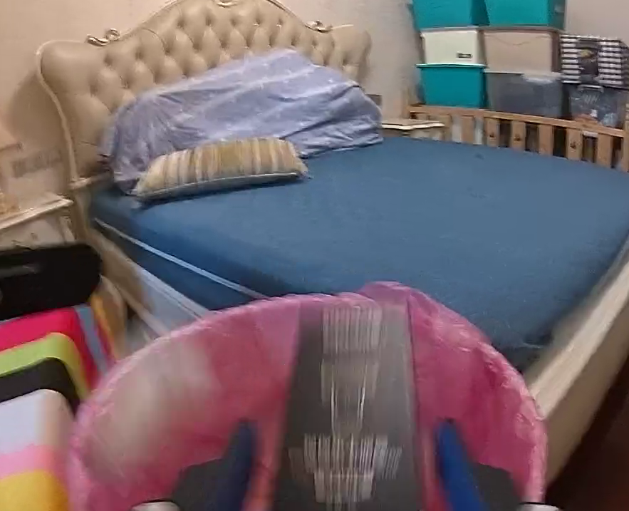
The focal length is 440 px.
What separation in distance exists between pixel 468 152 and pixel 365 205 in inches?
36.62

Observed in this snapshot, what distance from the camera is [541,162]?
1510 millimetres

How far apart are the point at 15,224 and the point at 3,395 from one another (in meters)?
1.539

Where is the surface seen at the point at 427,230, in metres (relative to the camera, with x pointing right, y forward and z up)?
(0.221, 0.850, 0.052)

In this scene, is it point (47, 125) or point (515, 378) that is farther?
point (47, 125)

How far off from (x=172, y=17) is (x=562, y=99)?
2.287m

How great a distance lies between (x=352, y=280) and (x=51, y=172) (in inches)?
70.34

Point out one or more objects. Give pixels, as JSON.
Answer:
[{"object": "black box", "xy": [348, 422]}]

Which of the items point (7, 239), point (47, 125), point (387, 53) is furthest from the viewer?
point (387, 53)

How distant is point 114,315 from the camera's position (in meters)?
0.544

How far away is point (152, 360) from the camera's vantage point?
0.239 meters

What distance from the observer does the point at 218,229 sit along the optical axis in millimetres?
975

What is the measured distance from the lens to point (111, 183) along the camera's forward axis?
1.834 m

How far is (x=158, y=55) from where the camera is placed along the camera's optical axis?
1904 millimetres

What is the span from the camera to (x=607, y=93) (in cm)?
209.6

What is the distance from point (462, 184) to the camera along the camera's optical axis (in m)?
1.183

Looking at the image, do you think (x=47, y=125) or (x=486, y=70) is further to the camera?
(x=486, y=70)

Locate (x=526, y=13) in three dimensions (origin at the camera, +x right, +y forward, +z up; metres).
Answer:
(1.305, 2.301, 1.629)
